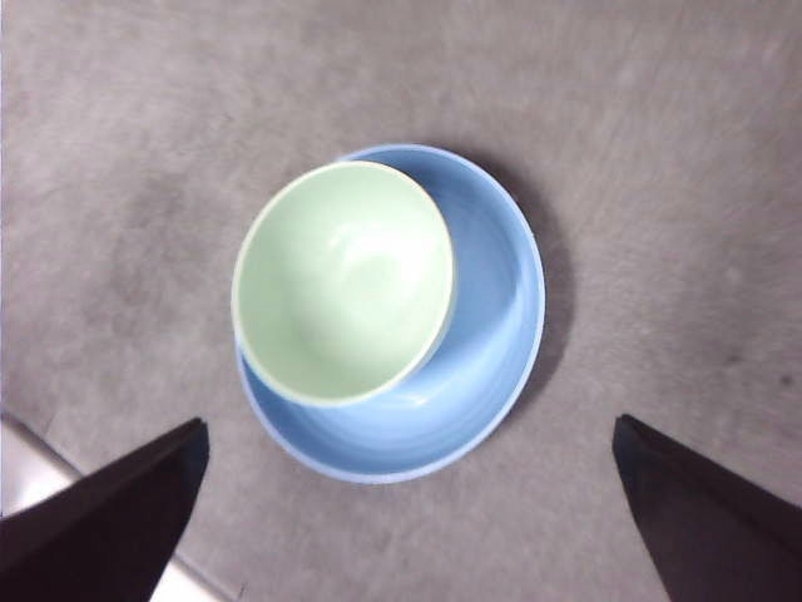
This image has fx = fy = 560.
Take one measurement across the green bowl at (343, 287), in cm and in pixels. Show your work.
Physical size ≈ 13.3 cm
Edges: (343, 162), (343, 404)
Apparent size = 404 - 162 = 242 px
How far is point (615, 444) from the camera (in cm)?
12.2
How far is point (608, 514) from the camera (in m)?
0.284
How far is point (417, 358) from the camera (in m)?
0.276
